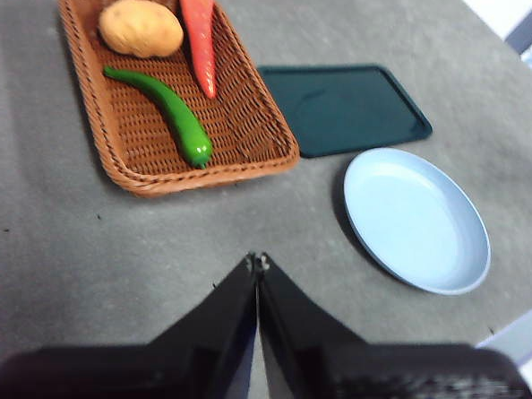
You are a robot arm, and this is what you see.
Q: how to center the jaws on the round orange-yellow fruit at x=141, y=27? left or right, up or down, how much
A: 12.8 centimetres left and 7.6 centimetres up
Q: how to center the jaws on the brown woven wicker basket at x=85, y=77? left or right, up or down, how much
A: 15.9 centimetres left and 3.2 centimetres up
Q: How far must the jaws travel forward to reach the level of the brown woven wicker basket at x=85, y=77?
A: about 27.5 centimetres
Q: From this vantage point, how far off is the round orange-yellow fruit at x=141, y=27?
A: about 45.0 centimetres
